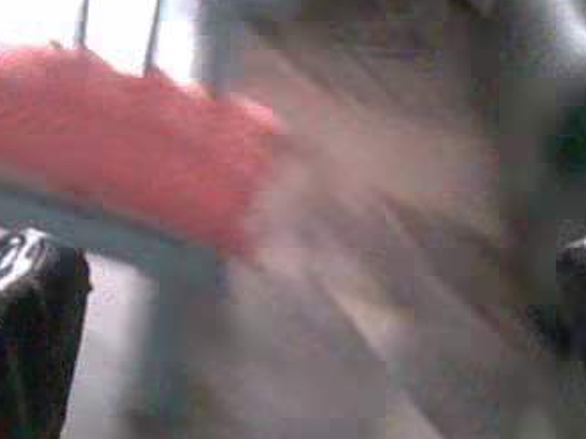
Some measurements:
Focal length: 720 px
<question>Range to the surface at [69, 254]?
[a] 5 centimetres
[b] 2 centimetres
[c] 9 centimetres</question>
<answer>[c]</answer>
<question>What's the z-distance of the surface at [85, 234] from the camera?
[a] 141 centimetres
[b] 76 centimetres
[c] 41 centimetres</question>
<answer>[b]</answer>
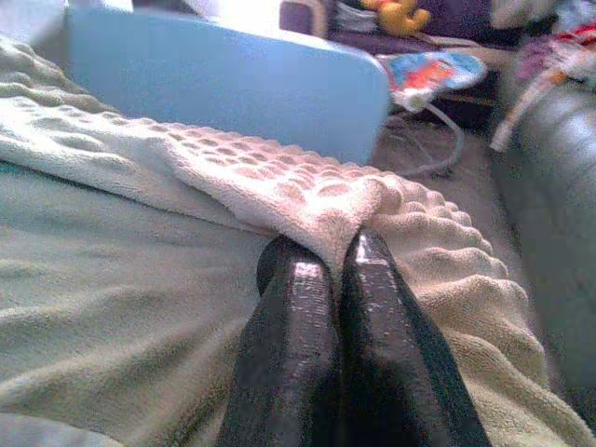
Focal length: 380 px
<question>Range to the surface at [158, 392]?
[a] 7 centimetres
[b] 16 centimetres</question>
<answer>[a]</answer>
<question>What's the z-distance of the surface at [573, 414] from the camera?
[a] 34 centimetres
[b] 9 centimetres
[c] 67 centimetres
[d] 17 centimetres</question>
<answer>[b]</answer>
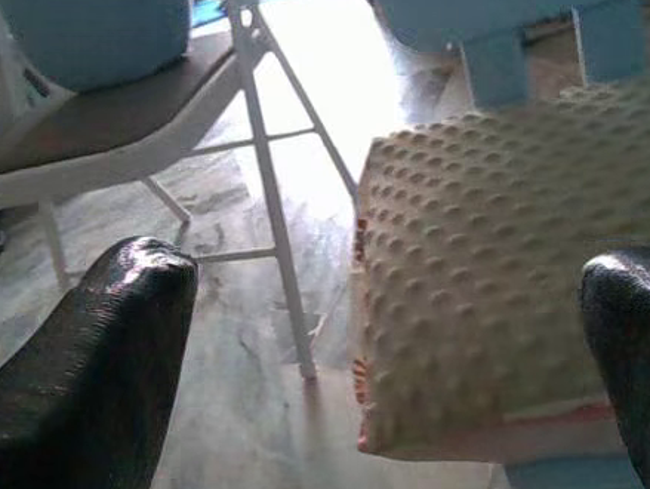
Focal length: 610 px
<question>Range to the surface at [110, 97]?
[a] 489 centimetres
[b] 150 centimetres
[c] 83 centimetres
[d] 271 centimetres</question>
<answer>[c]</answer>
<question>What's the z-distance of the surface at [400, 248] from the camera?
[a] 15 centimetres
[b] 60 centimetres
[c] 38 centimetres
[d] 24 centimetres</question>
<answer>[c]</answer>
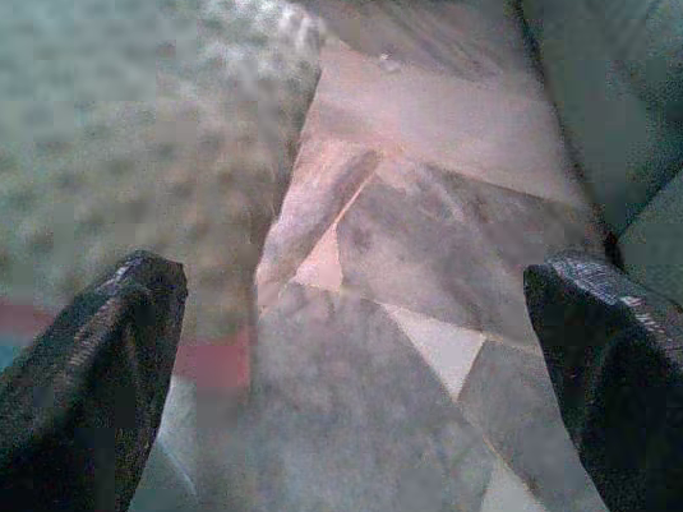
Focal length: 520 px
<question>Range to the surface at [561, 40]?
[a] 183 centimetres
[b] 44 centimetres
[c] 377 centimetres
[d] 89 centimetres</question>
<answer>[d]</answer>
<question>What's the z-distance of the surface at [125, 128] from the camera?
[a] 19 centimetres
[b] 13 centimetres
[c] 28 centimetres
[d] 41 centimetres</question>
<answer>[a]</answer>
